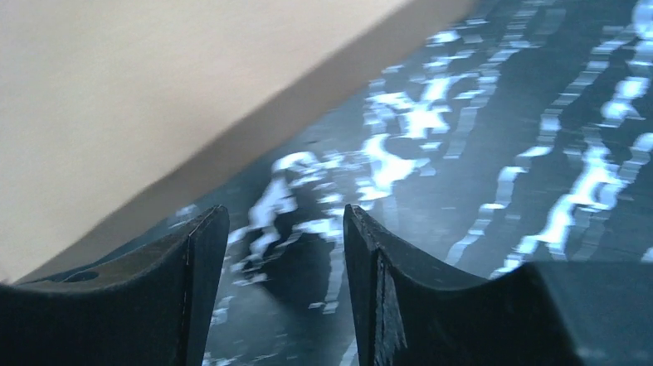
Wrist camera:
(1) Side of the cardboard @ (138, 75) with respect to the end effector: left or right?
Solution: Left
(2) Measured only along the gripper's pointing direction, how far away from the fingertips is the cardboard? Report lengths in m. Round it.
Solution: Roughly 0.04m
